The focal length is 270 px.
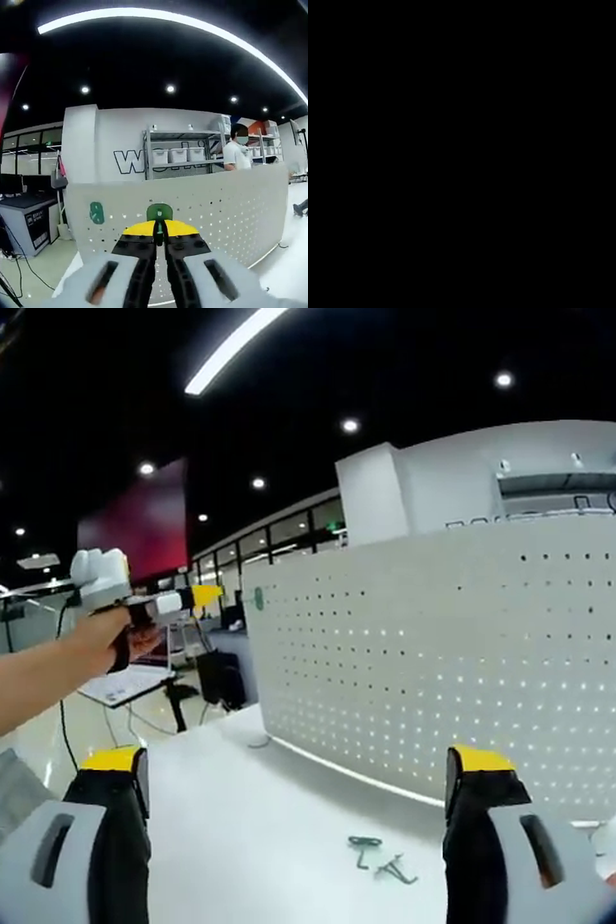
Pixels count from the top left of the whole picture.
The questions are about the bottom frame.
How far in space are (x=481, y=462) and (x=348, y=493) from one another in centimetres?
152.5

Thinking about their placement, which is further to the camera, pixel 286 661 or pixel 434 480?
pixel 434 480

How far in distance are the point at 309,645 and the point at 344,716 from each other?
0.129 metres

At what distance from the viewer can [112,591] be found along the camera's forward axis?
245 mm

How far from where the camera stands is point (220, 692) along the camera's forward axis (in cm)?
262.4

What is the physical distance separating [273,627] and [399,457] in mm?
2866

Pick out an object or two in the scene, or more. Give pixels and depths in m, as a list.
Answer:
- white table (254, 822): 0.309 m

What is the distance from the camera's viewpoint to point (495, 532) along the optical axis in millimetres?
219

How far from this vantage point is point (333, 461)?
10.706 feet

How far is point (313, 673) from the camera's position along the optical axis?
0.439m

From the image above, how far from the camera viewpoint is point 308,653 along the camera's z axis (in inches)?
17.37

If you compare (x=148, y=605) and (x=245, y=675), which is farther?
(x=245, y=675)

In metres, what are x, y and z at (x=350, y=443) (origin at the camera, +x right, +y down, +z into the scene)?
(0.561, -2.187, 2.901)

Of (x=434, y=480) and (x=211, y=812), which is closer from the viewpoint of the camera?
(x=211, y=812)

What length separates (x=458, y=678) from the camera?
0.270 m

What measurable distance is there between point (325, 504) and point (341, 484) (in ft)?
3.703

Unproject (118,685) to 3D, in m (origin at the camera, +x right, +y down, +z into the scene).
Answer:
(-0.623, 0.223, 0.715)

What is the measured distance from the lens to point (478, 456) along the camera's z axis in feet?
6.387
